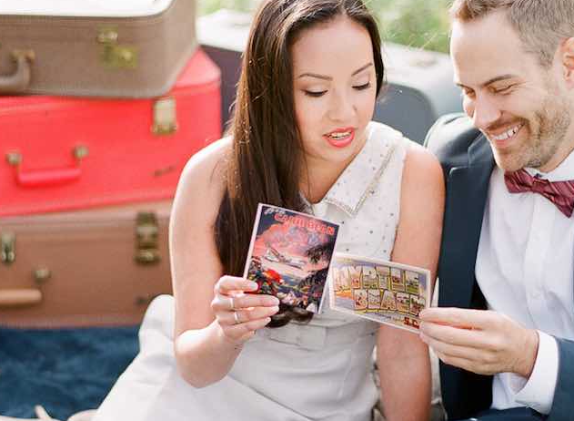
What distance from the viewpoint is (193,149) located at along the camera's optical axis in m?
4.67

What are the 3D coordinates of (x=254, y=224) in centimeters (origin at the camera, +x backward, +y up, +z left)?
(-312, -4, 9)

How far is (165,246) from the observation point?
4.62 metres

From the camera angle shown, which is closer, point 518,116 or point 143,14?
point 518,116

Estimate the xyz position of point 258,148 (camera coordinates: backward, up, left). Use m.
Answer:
(-3.16, 0.16, 0.07)

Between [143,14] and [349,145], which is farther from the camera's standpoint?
[143,14]

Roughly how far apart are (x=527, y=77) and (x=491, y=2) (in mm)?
202

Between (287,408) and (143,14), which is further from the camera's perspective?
(143,14)

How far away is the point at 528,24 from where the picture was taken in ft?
9.35

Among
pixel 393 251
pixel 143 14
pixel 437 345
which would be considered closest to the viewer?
pixel 437 345

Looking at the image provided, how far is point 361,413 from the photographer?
3456mm

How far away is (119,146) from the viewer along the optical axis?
15.0 feet

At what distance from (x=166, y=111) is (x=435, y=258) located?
161 centimetres

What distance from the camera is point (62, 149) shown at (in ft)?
14.8

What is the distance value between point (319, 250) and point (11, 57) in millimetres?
1910

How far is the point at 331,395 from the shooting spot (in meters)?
3.41

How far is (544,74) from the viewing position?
2.89m

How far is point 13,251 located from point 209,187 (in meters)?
1.50

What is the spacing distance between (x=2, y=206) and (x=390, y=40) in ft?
9.37

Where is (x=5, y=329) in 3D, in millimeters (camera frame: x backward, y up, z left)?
(-4615, -459, 1090)

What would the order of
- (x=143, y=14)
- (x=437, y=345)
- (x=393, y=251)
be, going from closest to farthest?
(x=437, y=345)
(x=393, y=251)
(x=143, y=14)

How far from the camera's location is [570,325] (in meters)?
3.09

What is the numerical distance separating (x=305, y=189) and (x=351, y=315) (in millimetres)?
370
